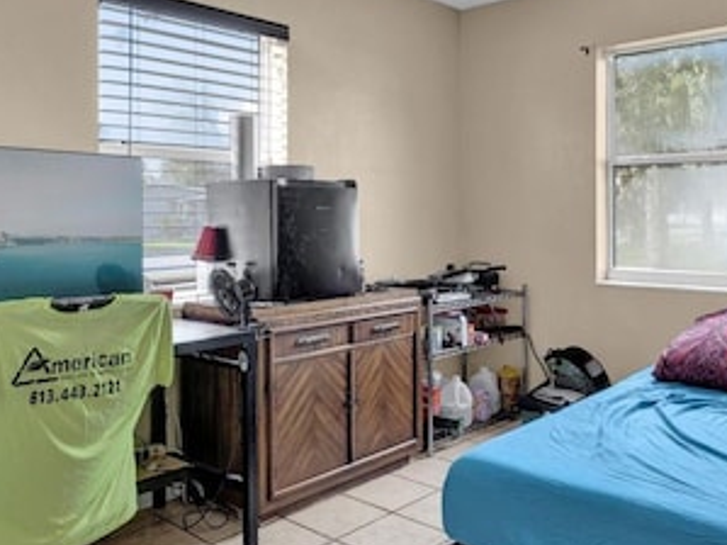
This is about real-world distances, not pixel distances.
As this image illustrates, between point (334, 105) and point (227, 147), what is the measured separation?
0.78 meters

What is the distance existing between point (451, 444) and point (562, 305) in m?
1.12

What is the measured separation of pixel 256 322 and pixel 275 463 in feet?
1.99

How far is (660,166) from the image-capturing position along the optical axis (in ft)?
13.5

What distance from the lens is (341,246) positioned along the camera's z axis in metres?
3.48

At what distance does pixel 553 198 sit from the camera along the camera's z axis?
14.6ft

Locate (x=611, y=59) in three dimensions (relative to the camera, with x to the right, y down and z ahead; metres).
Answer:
(1.51, -1.30, 4.23)

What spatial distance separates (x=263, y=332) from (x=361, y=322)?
1.97ft

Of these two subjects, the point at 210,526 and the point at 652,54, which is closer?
the point at 210,526

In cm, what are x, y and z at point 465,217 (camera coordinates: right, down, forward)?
(71, -39, 490)

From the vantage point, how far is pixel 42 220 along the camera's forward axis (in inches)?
102

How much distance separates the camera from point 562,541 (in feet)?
6.82

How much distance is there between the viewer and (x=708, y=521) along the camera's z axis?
1837 mm

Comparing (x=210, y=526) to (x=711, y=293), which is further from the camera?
(x=711, y=293)

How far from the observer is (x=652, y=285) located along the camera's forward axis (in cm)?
407

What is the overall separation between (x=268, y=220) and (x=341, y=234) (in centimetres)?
43

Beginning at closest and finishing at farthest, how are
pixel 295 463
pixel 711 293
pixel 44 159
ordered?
pixel 44 159 < pixel 295 463 < pixel 711 293

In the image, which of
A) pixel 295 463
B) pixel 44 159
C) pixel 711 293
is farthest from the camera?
pixel 711 293

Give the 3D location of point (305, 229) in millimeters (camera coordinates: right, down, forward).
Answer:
(-268, -206, 3291)

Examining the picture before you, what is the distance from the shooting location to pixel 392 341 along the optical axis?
3582mm

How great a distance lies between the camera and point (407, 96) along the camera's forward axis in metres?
4.46

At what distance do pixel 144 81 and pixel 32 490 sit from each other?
6.15 feet

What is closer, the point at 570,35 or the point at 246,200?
the point at 246,200
